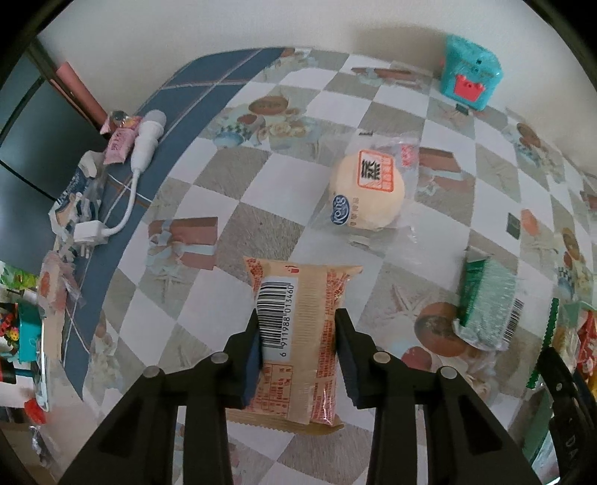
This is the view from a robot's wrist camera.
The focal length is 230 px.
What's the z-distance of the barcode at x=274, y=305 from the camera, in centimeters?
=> It's about 10.3 cm away.
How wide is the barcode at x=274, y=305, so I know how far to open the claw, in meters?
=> Probably around 0.016 m.
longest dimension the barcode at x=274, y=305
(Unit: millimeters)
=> I'd guess 32 mm.
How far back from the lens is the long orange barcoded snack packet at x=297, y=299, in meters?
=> About 0.104 m from the camera.
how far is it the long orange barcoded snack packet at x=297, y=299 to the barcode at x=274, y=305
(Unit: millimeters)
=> It comes to 11 mm.
